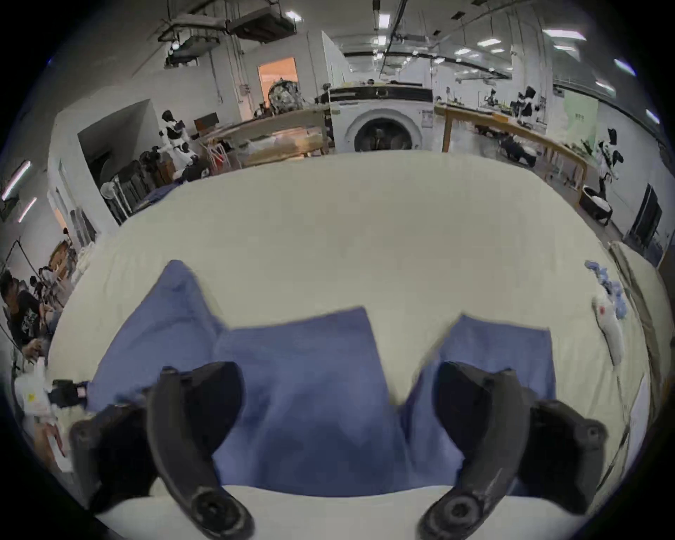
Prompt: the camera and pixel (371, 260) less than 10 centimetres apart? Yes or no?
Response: No

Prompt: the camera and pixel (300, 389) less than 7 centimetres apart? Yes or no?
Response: No

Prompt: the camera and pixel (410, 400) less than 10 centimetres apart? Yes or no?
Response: No

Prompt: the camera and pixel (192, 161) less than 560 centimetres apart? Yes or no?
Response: Yes

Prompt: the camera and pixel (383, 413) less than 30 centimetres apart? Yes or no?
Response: Yes

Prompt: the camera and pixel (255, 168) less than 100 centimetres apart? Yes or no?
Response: Yes

